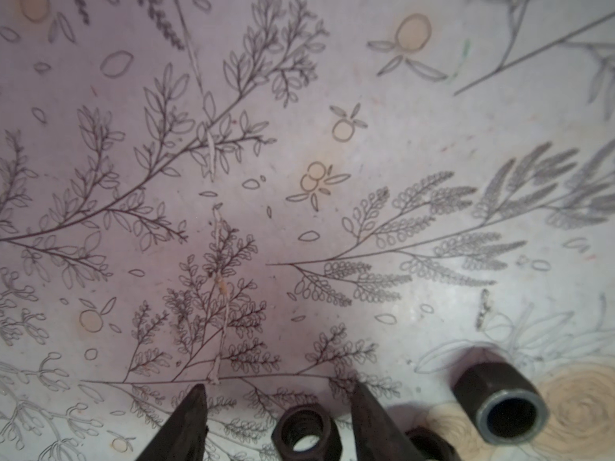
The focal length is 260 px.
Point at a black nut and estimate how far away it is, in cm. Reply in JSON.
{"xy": [305, 420], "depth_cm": 9.8}
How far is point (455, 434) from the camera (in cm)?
9.7
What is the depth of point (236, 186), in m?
0.08
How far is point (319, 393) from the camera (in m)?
0.10
